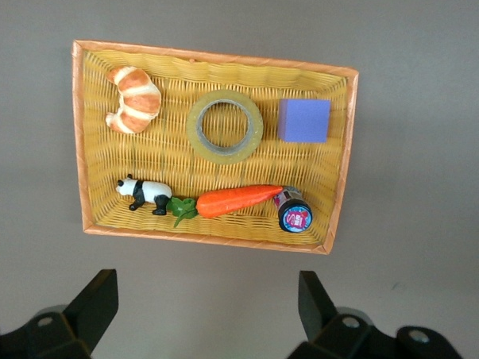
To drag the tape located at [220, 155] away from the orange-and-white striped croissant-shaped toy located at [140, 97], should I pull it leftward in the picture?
No.
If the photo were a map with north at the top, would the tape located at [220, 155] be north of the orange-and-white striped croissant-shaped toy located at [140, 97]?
No.
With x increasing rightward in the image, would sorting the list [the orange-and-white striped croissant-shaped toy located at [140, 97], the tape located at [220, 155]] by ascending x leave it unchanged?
Yes.
